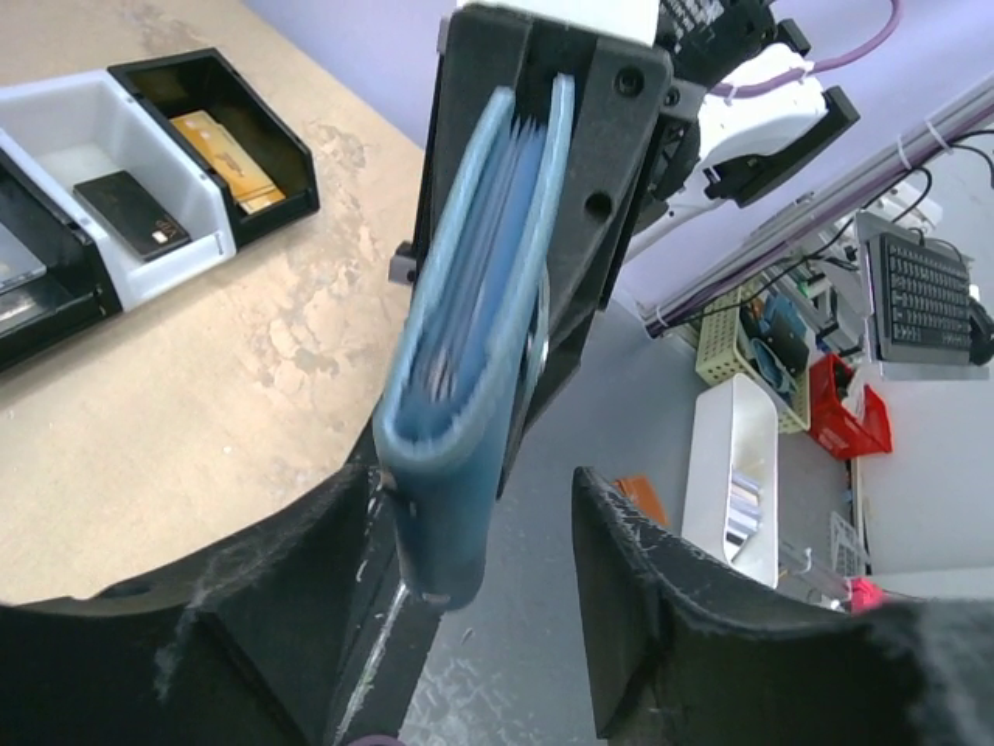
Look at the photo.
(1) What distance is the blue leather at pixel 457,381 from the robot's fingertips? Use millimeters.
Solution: The gap is 73 millimeters.
